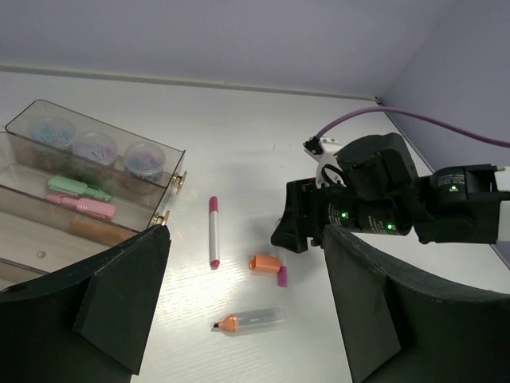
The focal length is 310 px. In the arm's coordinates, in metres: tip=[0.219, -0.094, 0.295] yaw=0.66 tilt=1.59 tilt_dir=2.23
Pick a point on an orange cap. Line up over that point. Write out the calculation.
Orange cap: pixel (266, 263)
Spot straight below the gripper: (171, 362)
Gap right in the picture ~ 0.116 m
Gap up in the picture ~ 0.139 m
Picture right, in the arm's axes = (cos(yaw), sin(yaw)) = (cos(0.66), sin(0.66)) = (0.790, 0.613)
Picture up, in the arm's axes = (-sin(yaw), cos(yaw)) = (-0.613, 0.790)
Move = gap right * picture right + gap up * picture up = 0.116 * (0.790, 0.613) + 0.139 * (-0.613, 0.790) = (0.006, 0.181) m
Goal = tip + move = (0.219, -0.094) + (0.006, 0.181) = (0.225, 0.087) m
Length of the move = sqrt(0.006**2 + 0.181**2) = 0.181 m
Lined up before the move (within 0.02 m)? 0.181 >= 0.02, so no
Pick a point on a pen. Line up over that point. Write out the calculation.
Pen: pixel (213, 203)
Spot straight below the gripper: (171, 362)
Gap right in the picture ~ 0.028 m
Gap up in the picture ~ 0.235 m
Picture right, in the arm's axes = (cos(yaw), sin(yaw)) = (cos(0.66), sin(0.66)) = (0.790, 0.613)
Picture up, in the arm's axes = (-sin(yaw), cos(yaw)) = (-0.613, 0.790)
Move = gap right * picture right + gap up * picture up = 0.028 * (0.790, 0.613) + 0.235 * (-0.613, 0.790) = (-0.122, 0.203) m
Goal = tip + move = (0.219, -0.094) + (-0.122, 0.203) = (0.097, 0.109) m
Length of the move = sqrt((-0.122)**2 + 0.203**2) = 0.237 m
Lined up before the move (within 0.02 m)? 0.237 >= 0.02, so no
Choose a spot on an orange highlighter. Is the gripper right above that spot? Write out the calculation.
Orange highlighter: pixel (256, 319)
Spot straight below the gripper: (171, 362)
Gap right in the picture ~ 0.104 m
Gap up in the picture ~ 0.060 m
Picture right, in the arm's axes = (cos(yaw), sin(yaw)) = (cos(0.66), sin(0.66)) = (0.790, 0.613)
Picture up, in the arm's axes = (-sin(yaw), cos(yaw)) = (-0.613, 0.790)
Move = gap right * picture right + gap up * picture up = 0.104 * (0.790, 0.613) + 0.060 * (-0.613, 0.790) = (0.045, 0.111) m
Goal = tip + move = (0.219, -0.094) + (0.045, 0.111) = (0.264, 0.017) m
Length of the move = sqrt(0.045**2 + 0.111**2) = 0.120 m
Lined up (within 0.02 m)? 0.120 >= 0.02, so no
